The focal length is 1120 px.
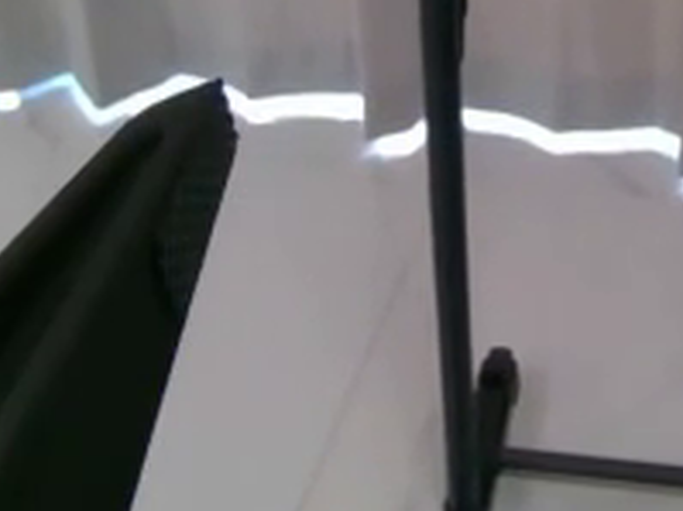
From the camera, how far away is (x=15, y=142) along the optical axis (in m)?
1.52

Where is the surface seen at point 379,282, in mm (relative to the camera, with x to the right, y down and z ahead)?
(50, 30, 1262)

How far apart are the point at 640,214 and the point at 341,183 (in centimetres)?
37.3

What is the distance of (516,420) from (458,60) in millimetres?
505

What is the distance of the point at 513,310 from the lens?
1204mm

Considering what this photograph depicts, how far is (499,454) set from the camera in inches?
40.47

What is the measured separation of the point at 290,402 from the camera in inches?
44.44

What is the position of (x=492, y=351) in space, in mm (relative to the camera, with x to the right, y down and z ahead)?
(157, 96, 1116)

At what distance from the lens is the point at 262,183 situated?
141.5 cm

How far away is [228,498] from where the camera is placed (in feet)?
3.42

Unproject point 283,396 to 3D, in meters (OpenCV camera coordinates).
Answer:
(-0.047, 0.136, 1.138)

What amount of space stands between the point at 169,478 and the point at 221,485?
0.05 metres

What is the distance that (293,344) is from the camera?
1.19m

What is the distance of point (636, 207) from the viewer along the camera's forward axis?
1.32m

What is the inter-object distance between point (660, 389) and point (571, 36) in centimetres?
49.1

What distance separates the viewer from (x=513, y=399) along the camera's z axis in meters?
1.09
